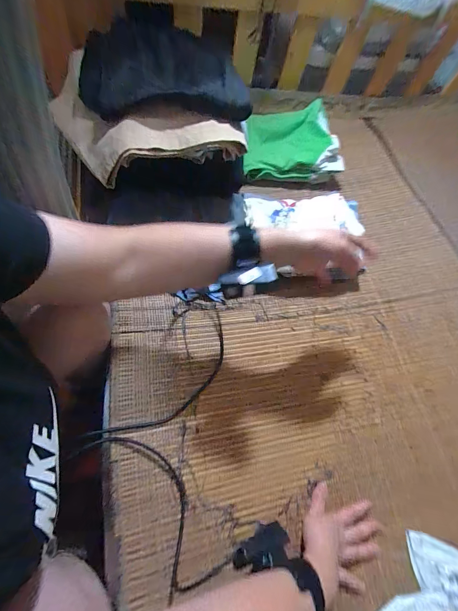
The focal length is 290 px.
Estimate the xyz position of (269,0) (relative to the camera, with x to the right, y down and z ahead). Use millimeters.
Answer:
(89, -671, 628)

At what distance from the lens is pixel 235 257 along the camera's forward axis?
35.0 centimetres

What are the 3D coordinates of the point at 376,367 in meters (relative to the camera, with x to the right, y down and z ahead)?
(0.280, 0.118, 0.542)

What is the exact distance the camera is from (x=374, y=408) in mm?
510

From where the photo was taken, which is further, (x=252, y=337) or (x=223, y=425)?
(x=252, y=337)

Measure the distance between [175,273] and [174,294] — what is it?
0.622ft

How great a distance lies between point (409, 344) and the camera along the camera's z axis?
22.21 inches

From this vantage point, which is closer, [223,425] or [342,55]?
[223,425]

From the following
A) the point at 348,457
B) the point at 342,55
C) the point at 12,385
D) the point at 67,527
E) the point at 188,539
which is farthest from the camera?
the point at 342,55

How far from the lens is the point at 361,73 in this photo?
0.840 m

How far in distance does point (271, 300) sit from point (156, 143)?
0.335m

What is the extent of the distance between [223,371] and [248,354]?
0.058m

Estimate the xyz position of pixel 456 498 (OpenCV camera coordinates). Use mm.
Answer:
(371, 315, 465)

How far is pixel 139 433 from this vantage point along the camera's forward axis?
42.0cm

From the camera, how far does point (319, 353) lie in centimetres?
54.5

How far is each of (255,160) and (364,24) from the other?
419 mm

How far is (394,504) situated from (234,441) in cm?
27.2

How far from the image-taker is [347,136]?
858 millimetres

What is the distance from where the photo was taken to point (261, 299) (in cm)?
56.9

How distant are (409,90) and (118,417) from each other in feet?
3.732

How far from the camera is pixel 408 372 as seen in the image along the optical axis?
542mm

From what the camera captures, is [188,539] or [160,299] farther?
[160,299]

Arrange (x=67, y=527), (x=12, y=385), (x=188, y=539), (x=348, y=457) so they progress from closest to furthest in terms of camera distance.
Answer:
(x=12, y=385) < (x=188, y=539) < (x=348, y=457) < (x=67, y=527)
